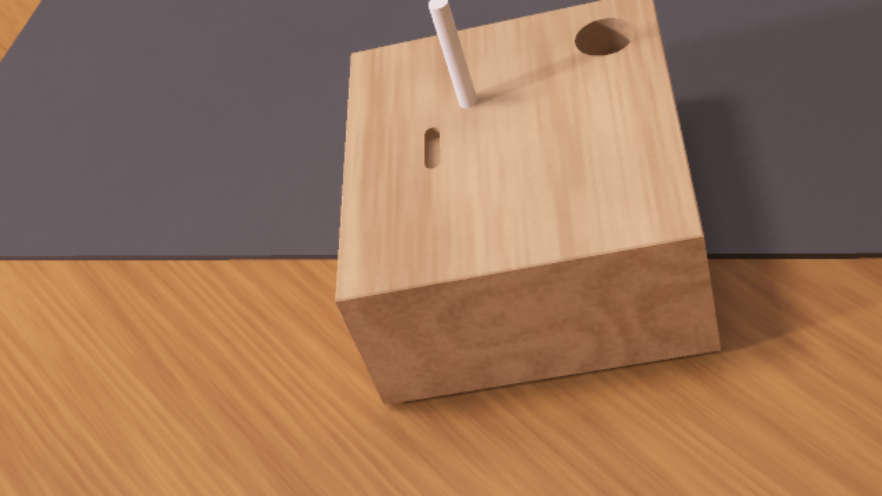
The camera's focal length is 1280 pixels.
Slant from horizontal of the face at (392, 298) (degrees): 88°
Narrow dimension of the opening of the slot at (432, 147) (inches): 0.2 in
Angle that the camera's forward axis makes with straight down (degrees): 46°
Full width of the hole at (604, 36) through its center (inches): 0.8 in
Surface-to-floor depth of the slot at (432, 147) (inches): 0.2 in
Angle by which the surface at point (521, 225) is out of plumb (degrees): 90°
